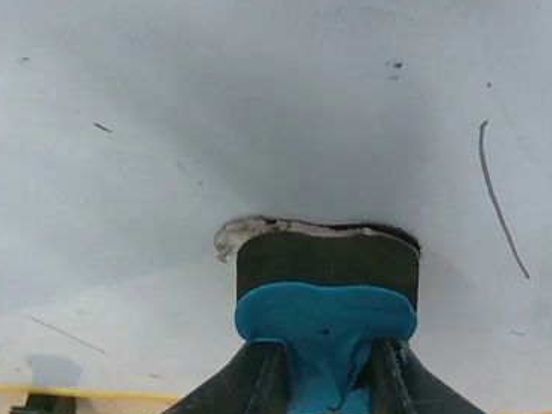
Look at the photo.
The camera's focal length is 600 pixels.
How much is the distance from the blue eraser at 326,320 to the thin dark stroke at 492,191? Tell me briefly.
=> They're about 4.2 cm apart.
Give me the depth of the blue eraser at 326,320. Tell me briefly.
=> The camera is 12.1 cm from the blue eraser at 326,320.
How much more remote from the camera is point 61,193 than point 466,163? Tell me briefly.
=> My estimate is 2.6 cm.
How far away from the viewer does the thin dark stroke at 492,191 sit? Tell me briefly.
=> The camera is 11.4 cm from the thin dark stroke at 492,191.
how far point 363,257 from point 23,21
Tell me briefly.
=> Close to 7.1 cm.
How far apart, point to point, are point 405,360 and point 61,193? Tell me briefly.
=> Looks like 8.1 cm.
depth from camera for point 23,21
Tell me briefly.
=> Maybe 9.6 cm.
